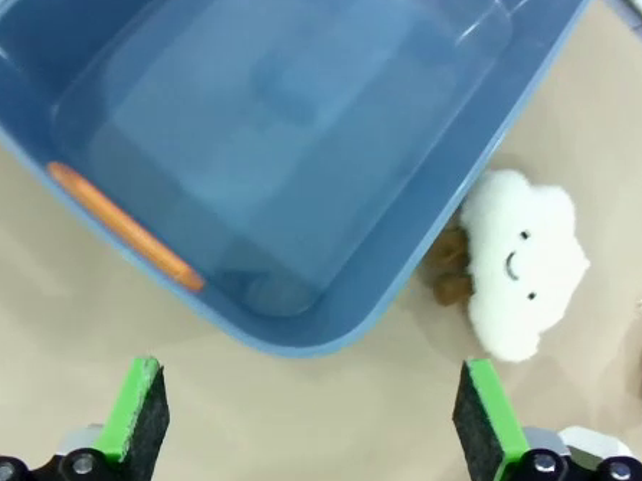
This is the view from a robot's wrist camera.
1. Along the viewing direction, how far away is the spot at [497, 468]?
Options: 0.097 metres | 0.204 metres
0.097 metres
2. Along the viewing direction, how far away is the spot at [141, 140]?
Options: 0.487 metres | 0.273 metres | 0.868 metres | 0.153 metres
0.273 metres
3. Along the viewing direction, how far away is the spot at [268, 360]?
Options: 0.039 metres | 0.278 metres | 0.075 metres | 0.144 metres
0.278 metres
